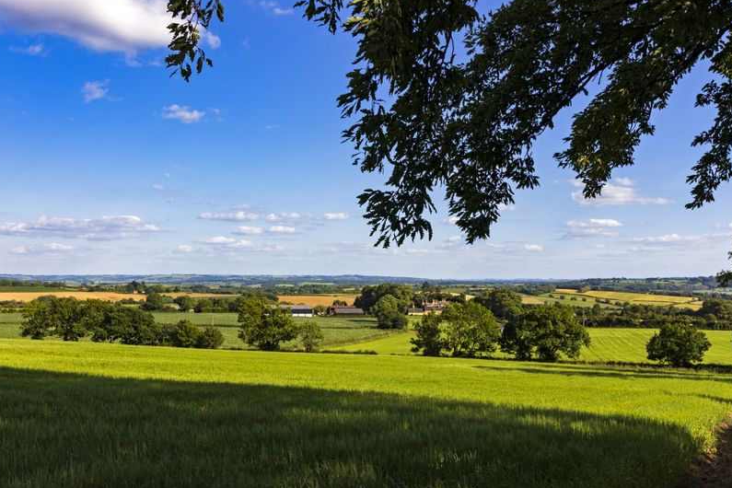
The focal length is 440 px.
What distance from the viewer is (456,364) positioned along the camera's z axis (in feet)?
165

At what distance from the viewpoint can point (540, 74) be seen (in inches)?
260

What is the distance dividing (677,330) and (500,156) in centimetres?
7345

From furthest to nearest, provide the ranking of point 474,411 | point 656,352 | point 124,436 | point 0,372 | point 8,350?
point 656,352 → point 8,350 → point 0,372 → point 474,411 → point 124,436

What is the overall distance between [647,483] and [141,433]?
682cm

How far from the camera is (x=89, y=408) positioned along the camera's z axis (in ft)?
27.8

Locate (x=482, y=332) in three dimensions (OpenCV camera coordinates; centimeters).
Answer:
(1851, 1422, 7174)

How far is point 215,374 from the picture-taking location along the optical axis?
22.9 meters

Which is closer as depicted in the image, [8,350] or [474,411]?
[474,411]

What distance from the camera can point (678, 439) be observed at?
802 cm

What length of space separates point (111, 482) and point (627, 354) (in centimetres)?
8553

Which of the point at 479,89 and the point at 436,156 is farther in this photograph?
the point at 479,89

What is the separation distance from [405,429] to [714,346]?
95856mm

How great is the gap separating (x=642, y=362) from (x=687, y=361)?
5.33 meters

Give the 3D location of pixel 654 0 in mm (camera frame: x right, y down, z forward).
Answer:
(3601, -3051, 5763)

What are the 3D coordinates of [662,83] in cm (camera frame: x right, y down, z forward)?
(520, -282, 808)

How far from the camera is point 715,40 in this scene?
6951 mm

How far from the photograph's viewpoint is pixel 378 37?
3610mm

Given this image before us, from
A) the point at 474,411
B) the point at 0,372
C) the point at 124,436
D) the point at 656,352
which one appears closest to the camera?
the point at 124,436

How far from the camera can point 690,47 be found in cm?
736

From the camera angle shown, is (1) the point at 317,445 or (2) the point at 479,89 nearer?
(1) the point at 317,445

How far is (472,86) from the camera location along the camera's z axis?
6.54m

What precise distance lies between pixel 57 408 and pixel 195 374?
14405mm
